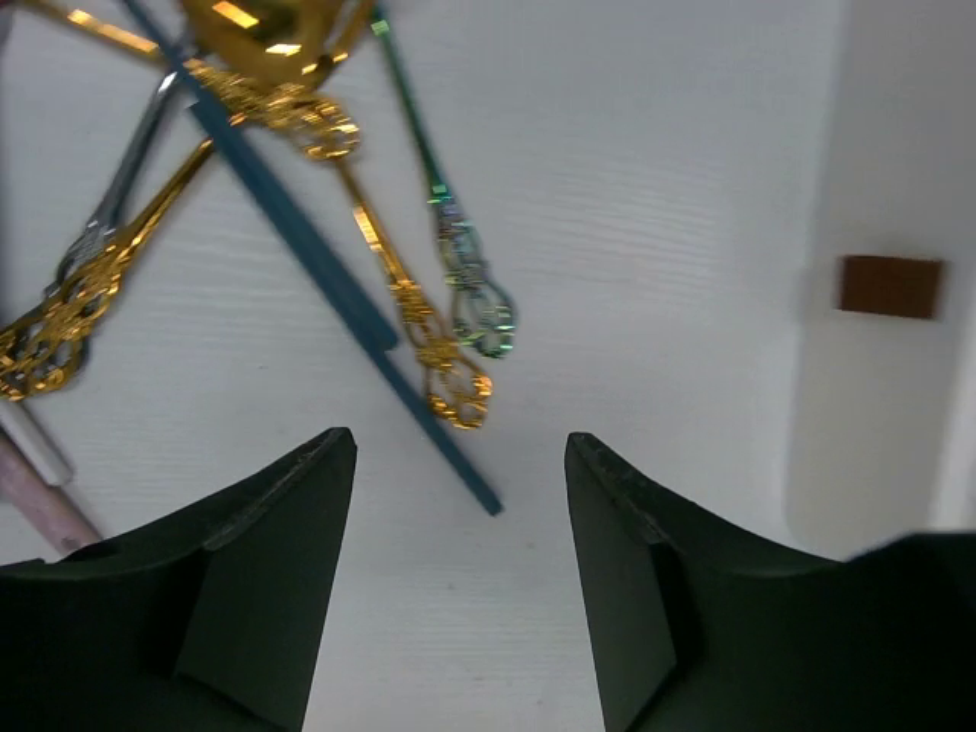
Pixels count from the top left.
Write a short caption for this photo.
Ornate cutlery on a white surface
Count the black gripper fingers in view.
There are two black gripper fingers.
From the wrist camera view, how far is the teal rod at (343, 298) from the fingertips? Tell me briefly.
Around 95 mm to the teal rod at (343, 298).
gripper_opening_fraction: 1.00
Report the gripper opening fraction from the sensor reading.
1.00
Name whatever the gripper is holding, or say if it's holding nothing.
Nothing
